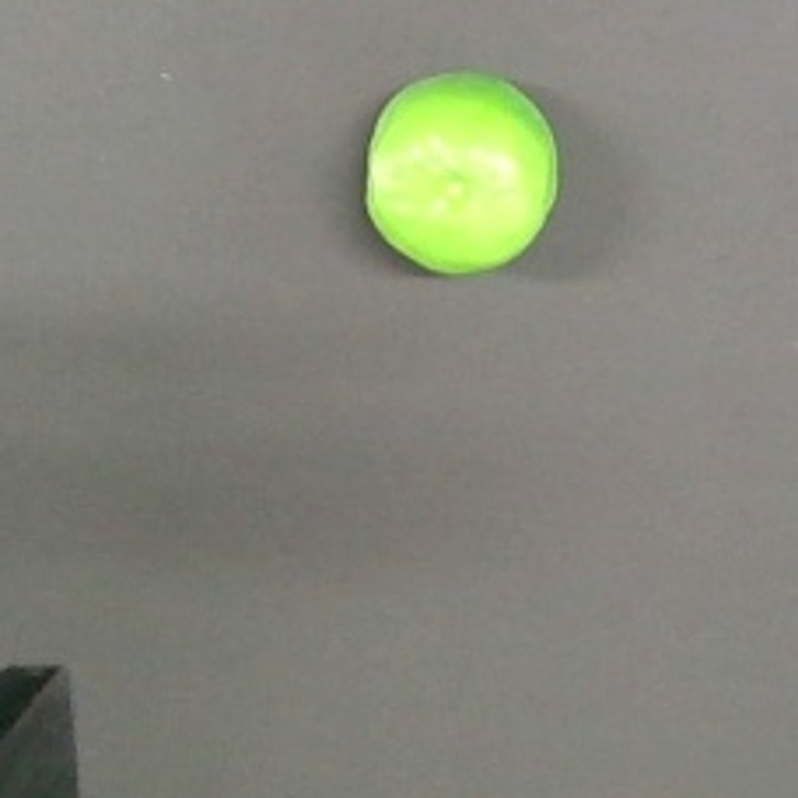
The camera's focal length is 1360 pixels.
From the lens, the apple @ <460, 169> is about 49.6 centimetres away.
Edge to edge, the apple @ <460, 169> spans 7.3 centimetres.
